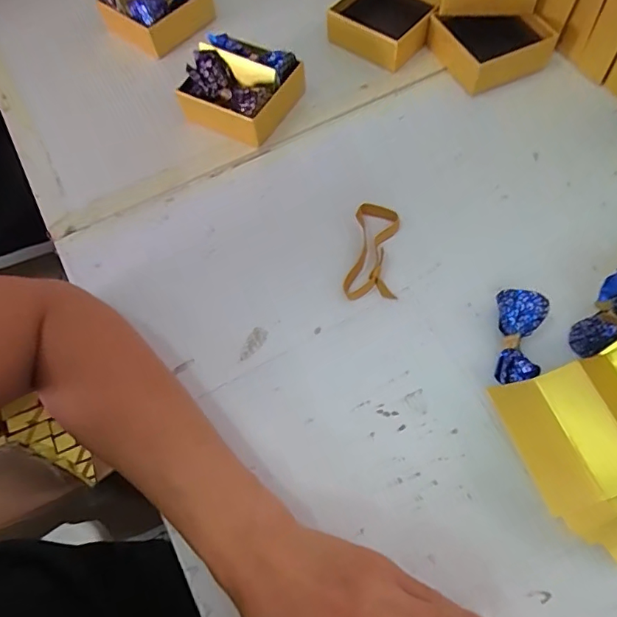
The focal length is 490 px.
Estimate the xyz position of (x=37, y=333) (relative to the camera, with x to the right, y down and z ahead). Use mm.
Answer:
(-168, 16, 307)

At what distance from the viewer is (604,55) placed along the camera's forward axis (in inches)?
17.95

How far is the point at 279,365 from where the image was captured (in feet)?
1.191

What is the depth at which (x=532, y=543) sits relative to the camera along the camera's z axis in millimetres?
295

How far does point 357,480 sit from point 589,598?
0.498ft

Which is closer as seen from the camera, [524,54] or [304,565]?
[304,565]

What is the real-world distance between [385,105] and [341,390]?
29.1 centimetres

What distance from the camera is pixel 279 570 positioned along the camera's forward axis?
0.250 metres

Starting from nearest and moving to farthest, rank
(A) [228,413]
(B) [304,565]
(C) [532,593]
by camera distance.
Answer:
(B) [304,565] < (C) [532,593] < (A) [228,413]

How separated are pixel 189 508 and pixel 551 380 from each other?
0.238 meters

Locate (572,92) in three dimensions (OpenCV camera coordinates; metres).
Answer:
(0.256, -0.209, 0.475)

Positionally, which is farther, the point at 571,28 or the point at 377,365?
the point at 571,28

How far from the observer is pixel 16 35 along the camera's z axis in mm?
742

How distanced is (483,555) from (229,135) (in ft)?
1.323

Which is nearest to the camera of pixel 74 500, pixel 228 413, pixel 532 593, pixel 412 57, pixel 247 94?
pixel 532 593

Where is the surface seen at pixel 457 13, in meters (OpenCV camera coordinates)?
(0.144, -0.283, 0.477)

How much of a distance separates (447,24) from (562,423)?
0.401 metres

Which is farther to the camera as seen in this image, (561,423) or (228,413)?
(228,413)

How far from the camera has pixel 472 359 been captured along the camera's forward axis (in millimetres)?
355

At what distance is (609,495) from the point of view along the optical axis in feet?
0.914

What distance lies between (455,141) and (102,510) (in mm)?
674

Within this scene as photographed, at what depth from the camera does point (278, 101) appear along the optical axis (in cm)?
45.3

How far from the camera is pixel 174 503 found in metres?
0.287
